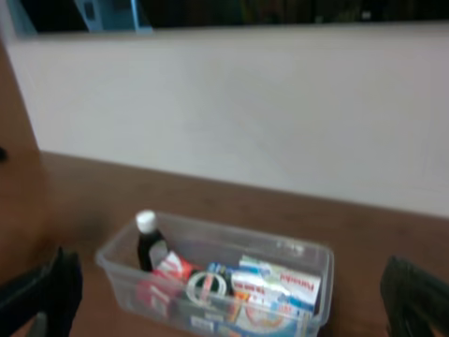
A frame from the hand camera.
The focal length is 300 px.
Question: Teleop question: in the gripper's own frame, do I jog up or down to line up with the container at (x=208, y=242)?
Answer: It's down in the gripper's frame.

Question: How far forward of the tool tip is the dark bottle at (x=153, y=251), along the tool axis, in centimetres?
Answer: Approximately 31.8 cm.

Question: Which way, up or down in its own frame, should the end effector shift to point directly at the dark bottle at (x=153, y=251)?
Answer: The gripper should go down.

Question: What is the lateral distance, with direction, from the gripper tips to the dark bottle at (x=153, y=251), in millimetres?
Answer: That's 127 mm to the left.

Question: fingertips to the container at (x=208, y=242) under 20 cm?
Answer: no

